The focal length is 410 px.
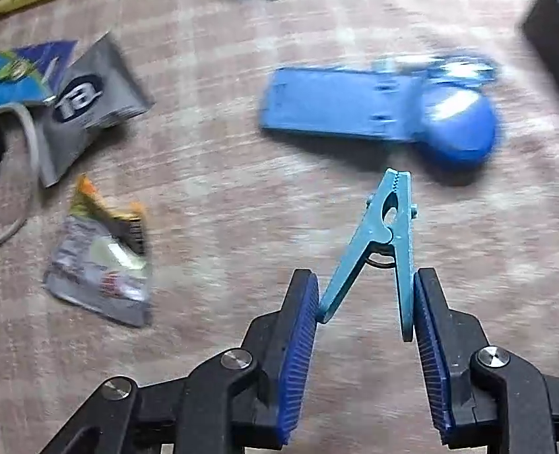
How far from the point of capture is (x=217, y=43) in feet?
0.67

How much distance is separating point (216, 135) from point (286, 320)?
117 millimetres

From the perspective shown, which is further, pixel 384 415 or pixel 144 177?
pixel 144 177

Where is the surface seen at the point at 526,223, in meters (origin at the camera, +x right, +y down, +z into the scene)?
(0.118, 0.001, 0.169)

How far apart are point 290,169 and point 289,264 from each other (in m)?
0.04

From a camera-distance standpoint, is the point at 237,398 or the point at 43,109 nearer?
the point at 237,398

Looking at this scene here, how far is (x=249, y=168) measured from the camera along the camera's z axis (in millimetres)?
181

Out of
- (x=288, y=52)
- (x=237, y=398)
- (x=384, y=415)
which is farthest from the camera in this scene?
(x=288, y=52)

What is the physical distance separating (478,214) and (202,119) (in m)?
0.14

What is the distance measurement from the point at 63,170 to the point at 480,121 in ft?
0.67

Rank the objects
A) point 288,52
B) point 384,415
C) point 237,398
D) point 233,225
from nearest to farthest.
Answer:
point 237,398
point 384,415
point 233,225
point 288,52

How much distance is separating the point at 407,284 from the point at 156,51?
18.1 cm

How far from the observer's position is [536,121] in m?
0.19

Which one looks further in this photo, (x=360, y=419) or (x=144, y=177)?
(x=144, y=177)

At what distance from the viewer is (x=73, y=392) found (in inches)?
5.90

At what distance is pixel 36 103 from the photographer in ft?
0.63

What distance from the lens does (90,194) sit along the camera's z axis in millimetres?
176

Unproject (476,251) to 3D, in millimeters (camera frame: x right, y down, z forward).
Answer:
(87, 12, 166)

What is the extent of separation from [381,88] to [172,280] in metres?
0.13

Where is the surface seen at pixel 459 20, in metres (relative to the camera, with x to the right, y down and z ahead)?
(0.109, -0.130, 0.212)

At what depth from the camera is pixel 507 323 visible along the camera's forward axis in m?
0.15

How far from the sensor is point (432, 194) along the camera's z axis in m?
0.17

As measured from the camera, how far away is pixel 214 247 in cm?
16.9
